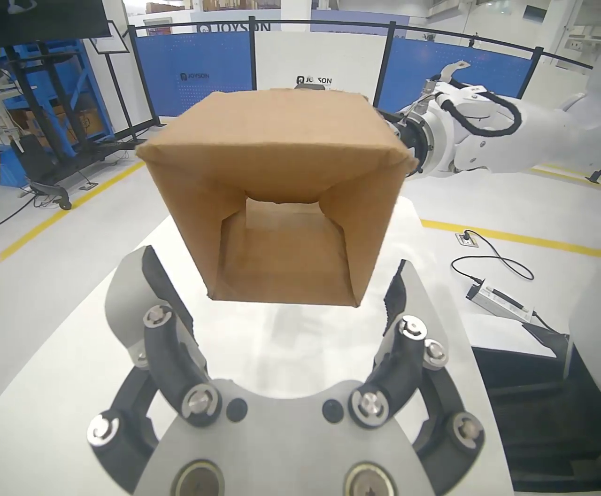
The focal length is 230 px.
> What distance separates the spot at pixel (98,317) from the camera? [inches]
12.5 inches
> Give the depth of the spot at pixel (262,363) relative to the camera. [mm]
292 millimetres
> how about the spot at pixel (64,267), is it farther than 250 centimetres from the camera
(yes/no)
No
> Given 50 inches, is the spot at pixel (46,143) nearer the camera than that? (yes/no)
No
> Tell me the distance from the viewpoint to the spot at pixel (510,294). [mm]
1144 millimetres
